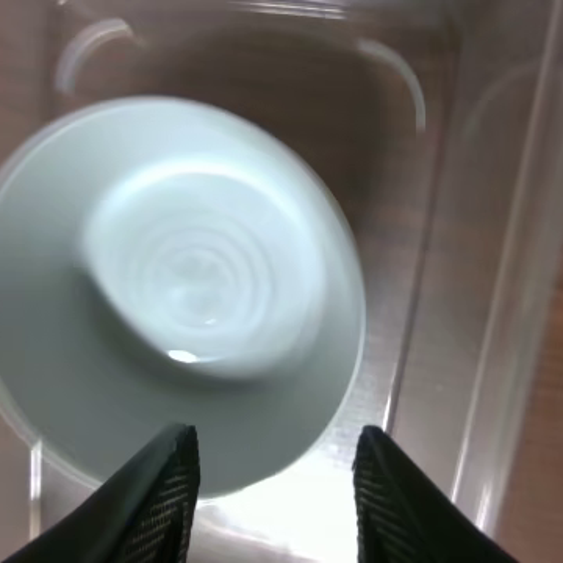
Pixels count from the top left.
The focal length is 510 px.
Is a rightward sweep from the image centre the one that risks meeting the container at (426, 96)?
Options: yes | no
yes
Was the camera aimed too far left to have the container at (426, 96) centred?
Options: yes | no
yes
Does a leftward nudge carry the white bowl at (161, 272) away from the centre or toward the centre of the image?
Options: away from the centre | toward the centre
away from the centre
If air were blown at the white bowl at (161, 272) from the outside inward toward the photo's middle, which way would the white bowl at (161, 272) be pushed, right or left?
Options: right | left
right
